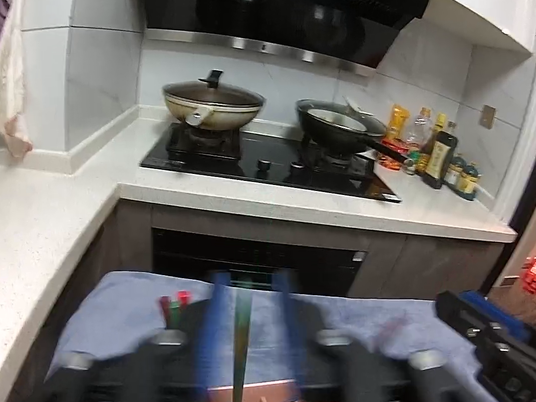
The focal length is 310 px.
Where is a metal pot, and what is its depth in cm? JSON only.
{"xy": [204, 104], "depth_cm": 81.3}
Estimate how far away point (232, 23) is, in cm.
95.9
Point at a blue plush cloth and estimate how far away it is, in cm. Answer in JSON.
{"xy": [120, 312], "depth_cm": 43.5}
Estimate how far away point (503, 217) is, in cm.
90.1
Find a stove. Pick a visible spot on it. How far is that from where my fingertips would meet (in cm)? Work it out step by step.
Where the fingertips would meet: at (249, 278), depth ≈ 13.1 cm
Stove: at (232, 153), depth ≈ 93.9 cm
Ahead = object depth - fingertip depth = 93.9 - 13.1 = 80.8 cm
Right of the fingertips ≈ -5.5 cm
Down from the fingertips ≈ -17.0 cm
Total distance = sqrt(ahead^2 + right^2 + down^2) = sqrt(80.8^2 + (-5.5)^2 + (-17.0)^2) = 82.8 cm
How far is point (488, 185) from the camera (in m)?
1.00
